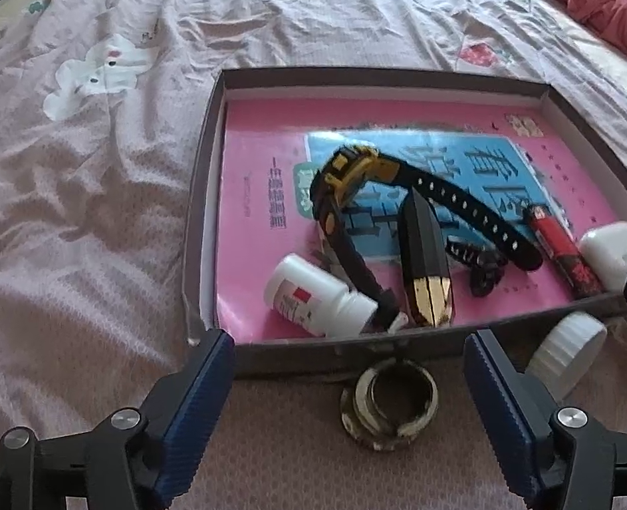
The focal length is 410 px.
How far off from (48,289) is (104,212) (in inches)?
2.63

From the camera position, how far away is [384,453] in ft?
0.538

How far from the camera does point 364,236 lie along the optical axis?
0.752 feet

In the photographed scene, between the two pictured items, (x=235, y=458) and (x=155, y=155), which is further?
(x=155, y=155)

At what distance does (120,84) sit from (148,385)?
284mm

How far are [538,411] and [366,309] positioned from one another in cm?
10.0

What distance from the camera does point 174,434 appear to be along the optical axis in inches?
2.96

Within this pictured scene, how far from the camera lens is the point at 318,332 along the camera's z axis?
0.569 ft

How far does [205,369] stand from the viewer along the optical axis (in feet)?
0.320

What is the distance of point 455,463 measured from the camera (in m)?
0.160

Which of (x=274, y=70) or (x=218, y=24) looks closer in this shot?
(x=274, y=70)

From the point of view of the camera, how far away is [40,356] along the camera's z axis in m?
0.170

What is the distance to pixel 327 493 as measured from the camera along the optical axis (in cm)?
15.1

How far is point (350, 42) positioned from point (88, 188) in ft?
0.993

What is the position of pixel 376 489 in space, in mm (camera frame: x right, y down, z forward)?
(24, 100, 153)

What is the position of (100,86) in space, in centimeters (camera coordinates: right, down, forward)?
(-20.0, -14.9, 31.7)

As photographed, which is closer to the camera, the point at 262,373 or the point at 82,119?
the point at 262,373
